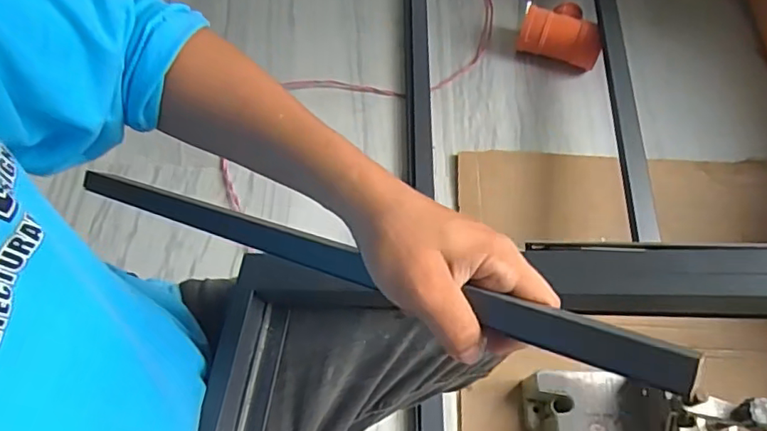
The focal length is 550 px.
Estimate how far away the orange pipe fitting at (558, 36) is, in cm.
112.5
